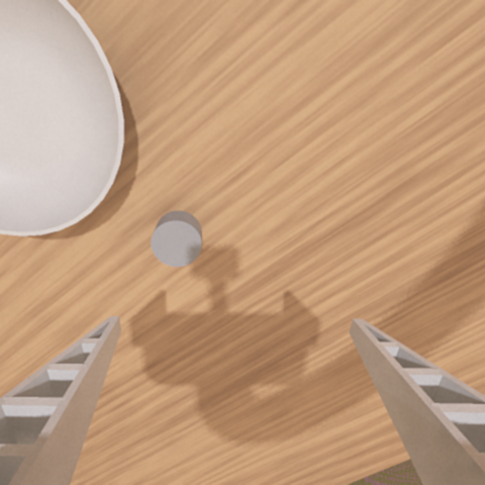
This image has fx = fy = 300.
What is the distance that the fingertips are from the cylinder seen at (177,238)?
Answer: 0.108 m
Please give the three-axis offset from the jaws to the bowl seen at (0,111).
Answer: left: 0.158 m, then up: 0.085 m, then forward: 0.118 m
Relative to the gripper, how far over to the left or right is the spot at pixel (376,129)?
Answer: right: 0.109 m
